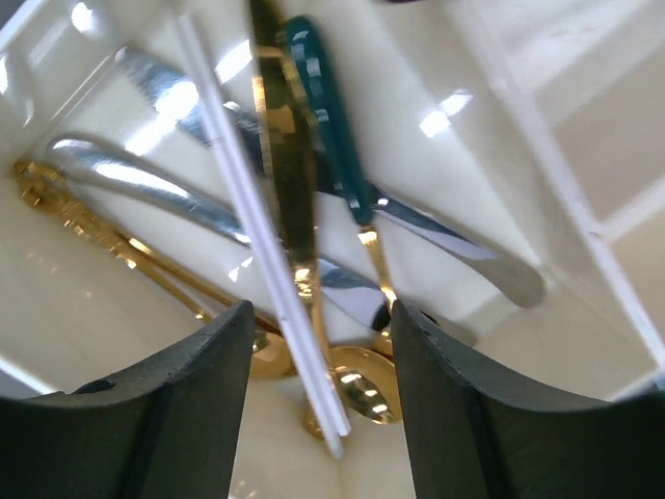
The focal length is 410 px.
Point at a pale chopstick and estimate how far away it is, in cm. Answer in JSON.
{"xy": [227, 148], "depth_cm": 16.5}
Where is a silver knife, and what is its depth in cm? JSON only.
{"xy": [158, 78], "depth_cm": 15.6}
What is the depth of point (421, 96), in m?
0.171
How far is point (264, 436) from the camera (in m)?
0.204
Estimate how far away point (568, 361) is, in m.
0.186
